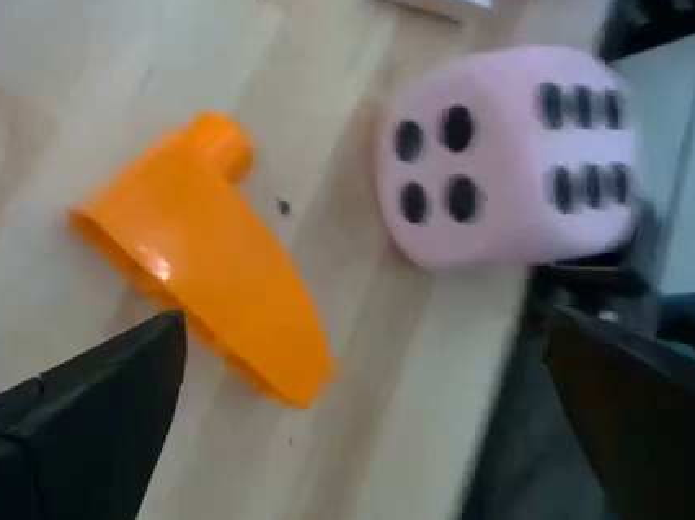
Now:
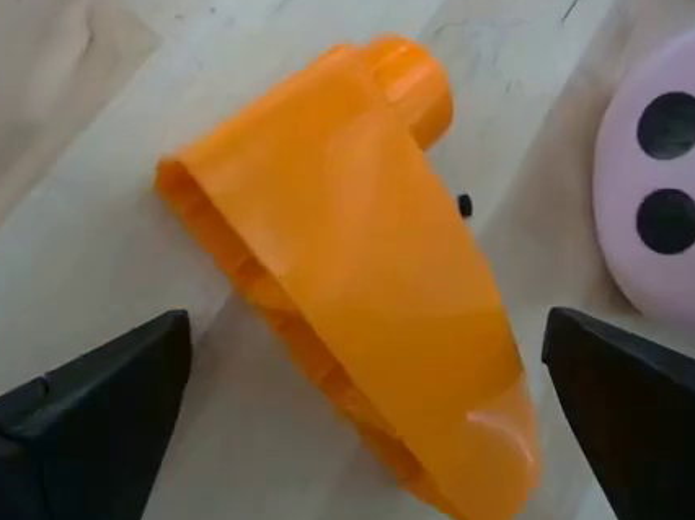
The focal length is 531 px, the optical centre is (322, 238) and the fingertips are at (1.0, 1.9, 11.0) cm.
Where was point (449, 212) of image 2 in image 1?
[255, 218]
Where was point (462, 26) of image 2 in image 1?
[271, 85]
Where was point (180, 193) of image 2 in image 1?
[86, 228]
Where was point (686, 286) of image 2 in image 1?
[427, 242]
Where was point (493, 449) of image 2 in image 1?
[302, 349]
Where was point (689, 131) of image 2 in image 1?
[415, 144]
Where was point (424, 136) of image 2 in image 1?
[233, 176]
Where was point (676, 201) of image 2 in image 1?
[416, 189]
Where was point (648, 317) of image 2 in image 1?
[419, 264]
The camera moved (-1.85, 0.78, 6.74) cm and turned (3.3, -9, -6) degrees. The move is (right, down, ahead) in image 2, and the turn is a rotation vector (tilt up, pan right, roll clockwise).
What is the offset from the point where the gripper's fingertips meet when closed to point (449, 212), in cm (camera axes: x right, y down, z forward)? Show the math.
Same point in image 1: (255, 218)
Lens distortion: small
With the camera's turn undone = (255, 218) rotated by (-3.3, 9, 6) degrees = (339, 246)
Parallax in x = 339 - 449 = -110 px
Pixels from centre = 339 - 322 = 17 px
Depth = (focal length * move right - pixels from centre * move ahead) / parallax = (531 * (-1.85) - 17 * 6.74) / (-110) = (-982.35 - 114.58) / (-110) = -1096.93 / (-110) = 10.0 cm
Right of the camera = (x - centre x) * depth / focal length = (449 - 322) * 10.0 / 531 = 2.4 cm
Down from the camera = (y - centre y) * depth / focal length = (212 - 238) * 10.0 / 531 = -0.5 cm
Offset = (right, down, depth) - fingertips = (2.4, -0.5, 10.0) - (1.0, 1.9, 11.0) = (1.4, -2.4, -1.0) cm
Would the fingertips close on that exact spot? no
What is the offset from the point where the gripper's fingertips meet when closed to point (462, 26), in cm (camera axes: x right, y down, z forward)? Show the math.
Same point in image 1: (271, 85)
Lens distortion: small
With the camera's turn undone = (271, 85) rotated by (-3.3, 9, 6) degrees = (369, 118)
Parallax in x = 369 - 462 = -93 px
Pixels from centre = 369 - 322 = 47 px
Depth = (focal length * move right - pixels from centre * move ahead) / parallax = (531 * (-1.85) - 47 * 6.74) / (-93) = (-982.35 - 316.78) / (-93) = -1299.13 / (-93) = 14.0 cm
Right of the camera = (x - centre x) * depth / focal length = (462 - 322) * 14.0 / 531 = 3.7 cm
Down from the camera = (y - centre y) * depth / focal length = (26 - 238) * 14.0 / 531 = -5.6 cm
Offset = (right, down, depth) - fingertips = (3.7, -5.6, 14.0) - (1.0, 1.9, 11.0) = (2.7, -7.5, 3.0) cm
Would the fingertips close on that exact spot? no
